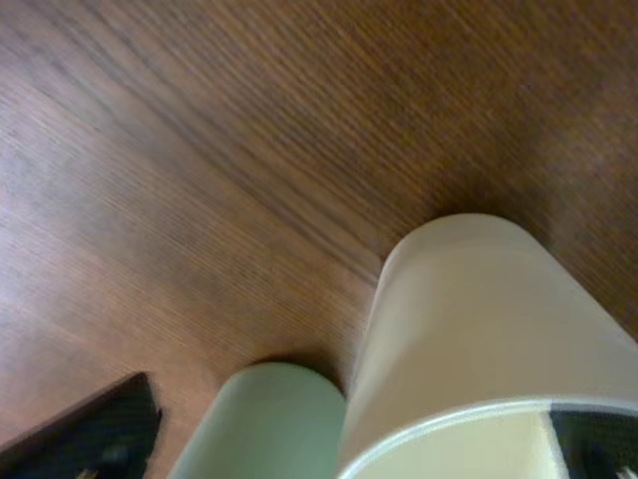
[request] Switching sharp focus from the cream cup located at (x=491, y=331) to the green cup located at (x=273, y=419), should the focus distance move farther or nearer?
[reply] farther
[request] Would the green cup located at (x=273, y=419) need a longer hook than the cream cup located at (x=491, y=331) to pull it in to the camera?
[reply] yes
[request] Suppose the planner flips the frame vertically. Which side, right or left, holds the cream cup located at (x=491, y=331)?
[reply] right
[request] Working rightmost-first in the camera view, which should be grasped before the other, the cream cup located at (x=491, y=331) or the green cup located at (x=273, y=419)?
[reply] the cream cup
